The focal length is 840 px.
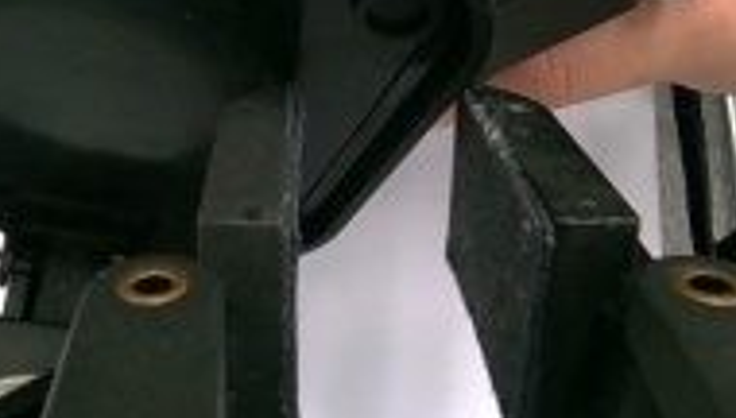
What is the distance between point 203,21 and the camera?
0.258ft

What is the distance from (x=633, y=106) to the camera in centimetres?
32.5

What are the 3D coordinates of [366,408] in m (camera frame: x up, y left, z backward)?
(-0.055, 0.001, -0.239)

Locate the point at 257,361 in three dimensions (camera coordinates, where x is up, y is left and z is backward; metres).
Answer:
(-0.013, 0.010, -0.075)

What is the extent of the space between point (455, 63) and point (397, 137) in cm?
1.5

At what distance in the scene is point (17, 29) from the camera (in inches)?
3.05

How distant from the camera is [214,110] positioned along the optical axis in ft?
0.294

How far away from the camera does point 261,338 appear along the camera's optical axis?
2.92 inches

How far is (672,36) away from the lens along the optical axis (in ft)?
0.539

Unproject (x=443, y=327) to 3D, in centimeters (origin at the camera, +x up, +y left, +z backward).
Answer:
(-3.5, -2.2, -25.8)

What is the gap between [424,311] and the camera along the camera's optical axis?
0.257 m

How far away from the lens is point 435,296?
26.0cm

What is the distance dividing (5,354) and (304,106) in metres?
0.052

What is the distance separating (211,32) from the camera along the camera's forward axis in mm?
80
